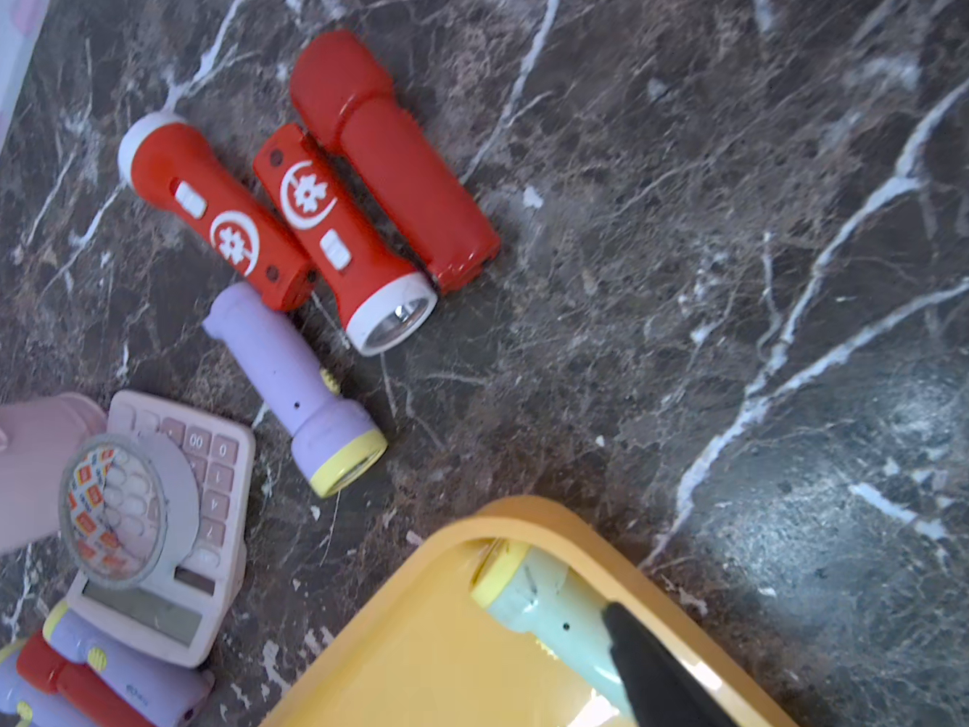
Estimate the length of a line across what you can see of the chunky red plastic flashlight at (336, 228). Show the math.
Physical span ≈ 12.1 cm
Opposite edges: (276, 132), (406, 337)
Apparent span = √((406 - 276)² + (337 - 132)²) = 243 px
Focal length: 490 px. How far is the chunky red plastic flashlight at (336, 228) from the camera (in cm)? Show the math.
Depth = focal length · physical span / apparent span = 490 · 12.1 / 243 = 24.4 cm
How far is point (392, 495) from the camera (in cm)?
27.4
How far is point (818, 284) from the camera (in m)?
0.22
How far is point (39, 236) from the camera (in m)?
0.36
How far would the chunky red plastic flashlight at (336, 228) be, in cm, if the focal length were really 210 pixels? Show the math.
Depth = focal length · physical span / apparent span = 210 · 12.1 / 243 = 10.5 cm
